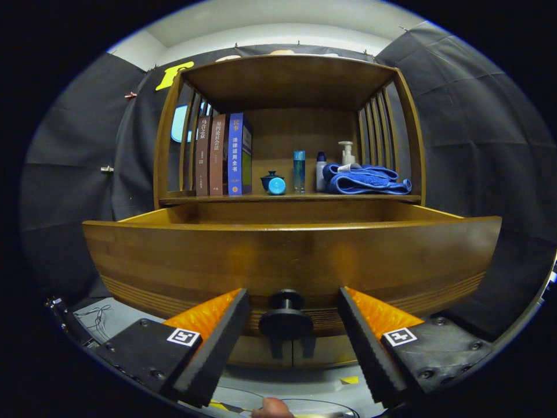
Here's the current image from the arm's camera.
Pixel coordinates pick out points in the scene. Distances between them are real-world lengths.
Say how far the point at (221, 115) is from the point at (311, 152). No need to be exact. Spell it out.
three hundred thirty-one millimetres
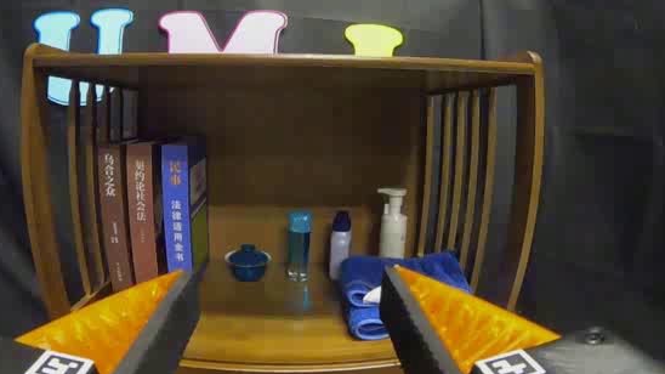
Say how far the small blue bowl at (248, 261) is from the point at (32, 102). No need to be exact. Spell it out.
four hundred fifteen millimetres
